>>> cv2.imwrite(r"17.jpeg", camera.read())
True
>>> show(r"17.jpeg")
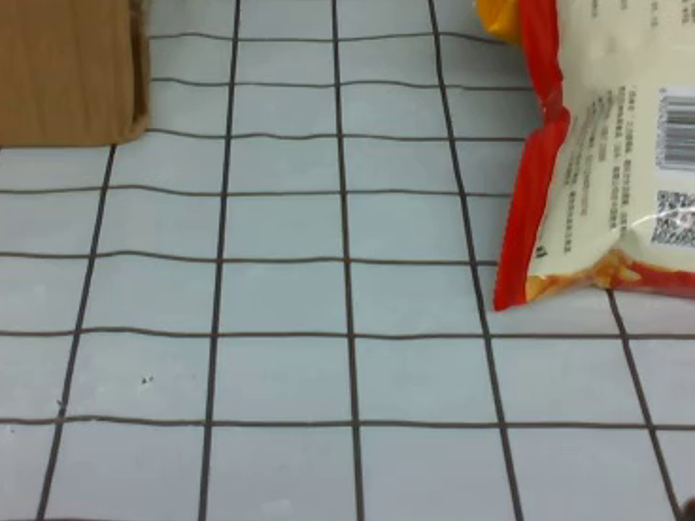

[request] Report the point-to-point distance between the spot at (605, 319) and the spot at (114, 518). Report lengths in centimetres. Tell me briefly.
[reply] Best guess: 19.4 centimeters.
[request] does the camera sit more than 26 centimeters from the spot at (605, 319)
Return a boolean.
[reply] True
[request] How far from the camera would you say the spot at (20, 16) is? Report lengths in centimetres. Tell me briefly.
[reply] Depth: 42.9 centimeters.
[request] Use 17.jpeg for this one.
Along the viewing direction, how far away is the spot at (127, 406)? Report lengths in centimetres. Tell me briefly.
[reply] Close to 38.2 centimeters.
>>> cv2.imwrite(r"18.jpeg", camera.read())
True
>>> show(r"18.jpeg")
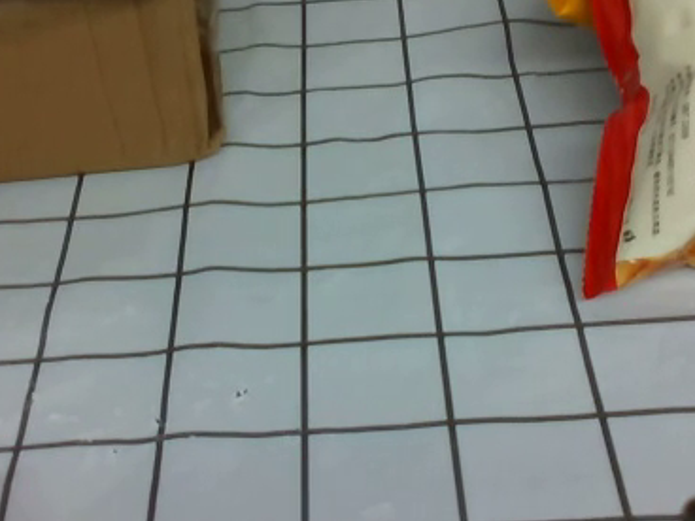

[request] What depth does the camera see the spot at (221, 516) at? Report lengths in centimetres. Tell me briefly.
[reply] The spot at (221, 516) sits about 36.1 centimeters away.
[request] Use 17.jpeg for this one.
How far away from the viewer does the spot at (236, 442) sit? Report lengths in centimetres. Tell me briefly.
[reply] Its depth is about 37.5 centimeters.
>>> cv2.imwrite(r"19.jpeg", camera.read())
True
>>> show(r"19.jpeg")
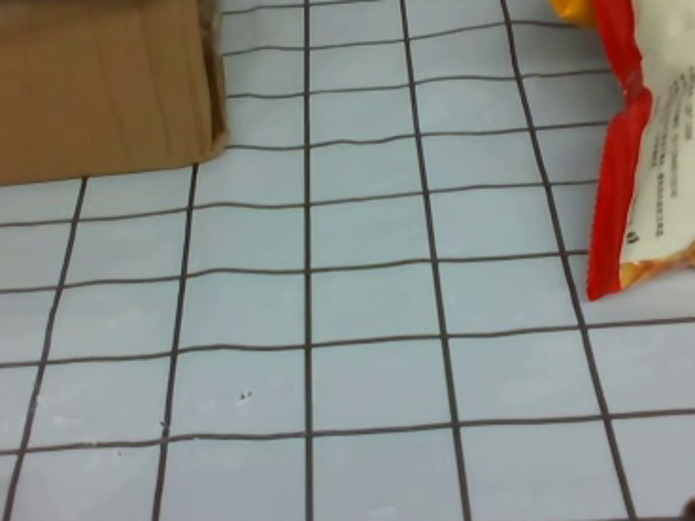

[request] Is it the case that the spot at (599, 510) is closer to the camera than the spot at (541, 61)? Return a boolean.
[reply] True
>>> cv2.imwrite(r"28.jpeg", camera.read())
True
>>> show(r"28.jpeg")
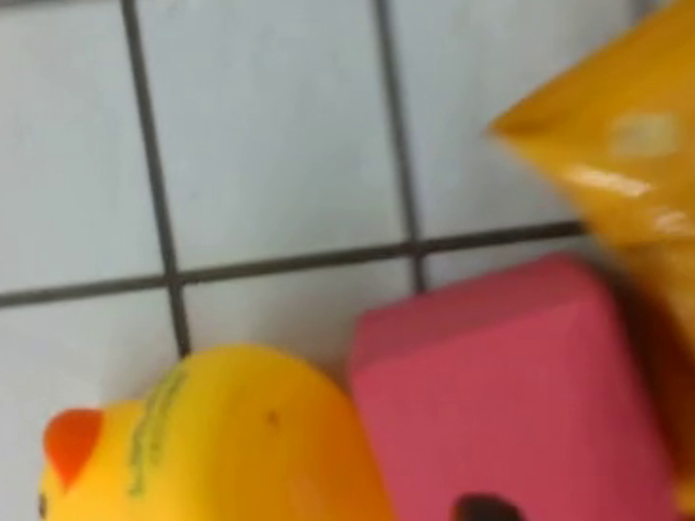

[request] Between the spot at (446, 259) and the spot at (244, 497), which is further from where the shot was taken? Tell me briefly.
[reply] I think the spot at (446, 259).
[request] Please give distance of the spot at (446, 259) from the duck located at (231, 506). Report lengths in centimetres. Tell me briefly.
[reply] My estimate is 5.7 centimeters.
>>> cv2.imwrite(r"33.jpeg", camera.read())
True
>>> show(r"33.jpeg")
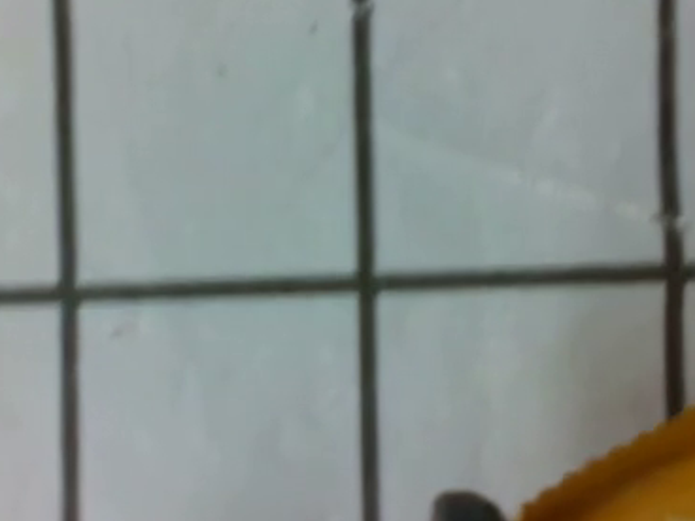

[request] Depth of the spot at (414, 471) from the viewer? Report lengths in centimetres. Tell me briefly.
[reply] Around 15.0 centimeters.
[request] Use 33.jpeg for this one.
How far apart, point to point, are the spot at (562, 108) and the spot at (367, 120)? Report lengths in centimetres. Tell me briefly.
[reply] Straight line: 2.6 centimeters.
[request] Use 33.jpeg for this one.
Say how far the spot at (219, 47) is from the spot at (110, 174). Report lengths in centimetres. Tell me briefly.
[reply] Around 2.2 centimeters, point to point.
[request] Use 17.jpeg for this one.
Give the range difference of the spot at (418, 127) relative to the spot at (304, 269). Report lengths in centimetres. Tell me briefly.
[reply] Roughly 7.1 centimeters farther from the camera.
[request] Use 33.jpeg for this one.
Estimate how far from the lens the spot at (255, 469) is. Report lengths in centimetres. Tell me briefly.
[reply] Approximately 15.0 centimeters.
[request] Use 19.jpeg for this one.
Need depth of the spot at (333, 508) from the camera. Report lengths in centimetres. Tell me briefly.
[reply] Roughly 36.3 centimeters from the viewpoint.
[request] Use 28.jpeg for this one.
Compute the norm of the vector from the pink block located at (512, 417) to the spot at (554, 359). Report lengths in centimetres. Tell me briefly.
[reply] Straight line: 1.0 centimeters.
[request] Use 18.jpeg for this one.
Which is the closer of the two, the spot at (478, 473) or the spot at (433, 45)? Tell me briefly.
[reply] The spot at (478, 473) is the nearer one.
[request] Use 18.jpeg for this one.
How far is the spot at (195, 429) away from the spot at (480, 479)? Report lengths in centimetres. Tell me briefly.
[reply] Looks like 9.7 centimeters.
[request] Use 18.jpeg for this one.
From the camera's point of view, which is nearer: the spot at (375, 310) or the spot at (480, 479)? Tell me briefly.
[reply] The nearer one is the spot at (480, 479).
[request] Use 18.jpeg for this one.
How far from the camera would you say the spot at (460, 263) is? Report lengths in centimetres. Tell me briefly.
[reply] Around 44.1 centimeters.
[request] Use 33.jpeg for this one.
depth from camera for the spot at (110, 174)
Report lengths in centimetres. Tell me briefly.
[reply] 15.0 centimeters, roughly.
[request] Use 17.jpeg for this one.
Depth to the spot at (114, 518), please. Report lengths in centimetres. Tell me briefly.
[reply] 35.0 centimeters from the camera.
